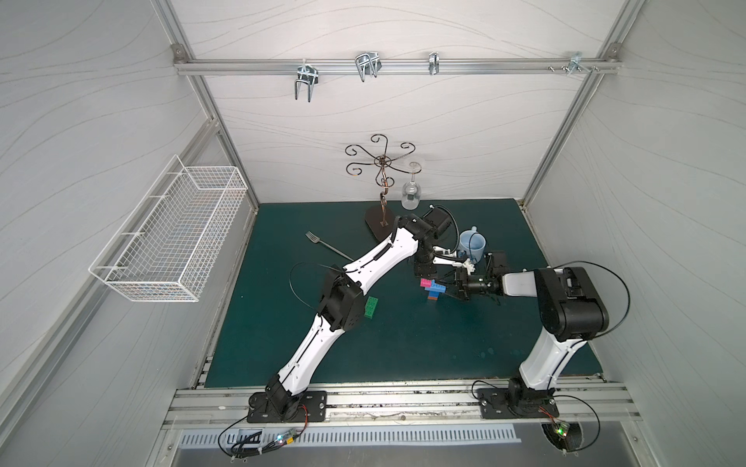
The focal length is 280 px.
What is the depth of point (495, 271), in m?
0.824
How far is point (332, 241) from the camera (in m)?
1.117
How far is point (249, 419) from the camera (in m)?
0.730
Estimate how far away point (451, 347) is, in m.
0.853
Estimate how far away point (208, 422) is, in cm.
73.0
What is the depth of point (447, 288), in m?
0.896
